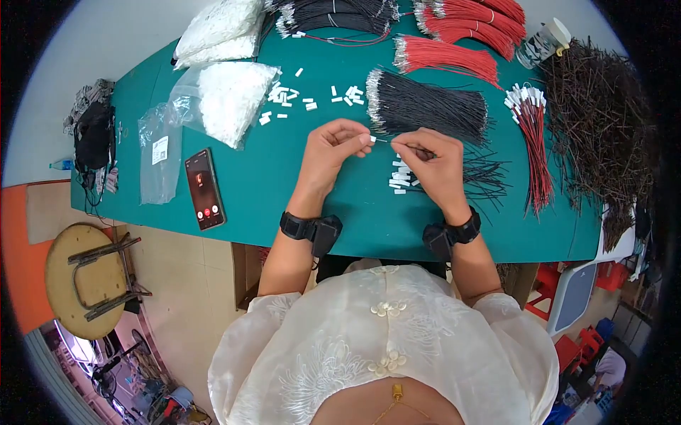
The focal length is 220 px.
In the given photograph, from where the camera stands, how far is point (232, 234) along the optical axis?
40.0cm

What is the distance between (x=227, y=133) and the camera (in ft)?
1.143

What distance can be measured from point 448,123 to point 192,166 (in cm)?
51.2

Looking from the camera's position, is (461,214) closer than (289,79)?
Yes

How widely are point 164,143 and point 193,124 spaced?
0.132 metres

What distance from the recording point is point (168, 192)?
15.40 inches

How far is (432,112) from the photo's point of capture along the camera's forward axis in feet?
1.039

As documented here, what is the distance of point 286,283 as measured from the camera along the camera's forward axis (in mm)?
336

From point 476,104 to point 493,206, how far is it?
19.2cm

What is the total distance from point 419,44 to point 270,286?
0.516 metres

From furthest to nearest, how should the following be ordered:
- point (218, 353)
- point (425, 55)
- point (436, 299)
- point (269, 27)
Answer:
point (269, 27)
point (425, 55)
point (436, 299)
point (218, 353)

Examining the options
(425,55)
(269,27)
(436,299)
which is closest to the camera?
(436,299)

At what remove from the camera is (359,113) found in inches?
13.63

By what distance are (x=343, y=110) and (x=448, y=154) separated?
208 millimetres

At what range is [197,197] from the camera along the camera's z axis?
0.393 meters

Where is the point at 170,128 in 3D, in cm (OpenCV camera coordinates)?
(-41.0, -21.9, 39.4)

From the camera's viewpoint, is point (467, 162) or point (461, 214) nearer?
point (461, 214)

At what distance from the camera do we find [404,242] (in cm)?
37.7

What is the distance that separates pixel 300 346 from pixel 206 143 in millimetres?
418

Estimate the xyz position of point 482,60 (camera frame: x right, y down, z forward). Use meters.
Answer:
(0.299, -0.319, 0.281)

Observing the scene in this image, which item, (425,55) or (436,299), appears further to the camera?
(425,55)

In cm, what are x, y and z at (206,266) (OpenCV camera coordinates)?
(-85.7, 33.0, 124.2)

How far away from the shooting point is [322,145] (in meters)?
0.282
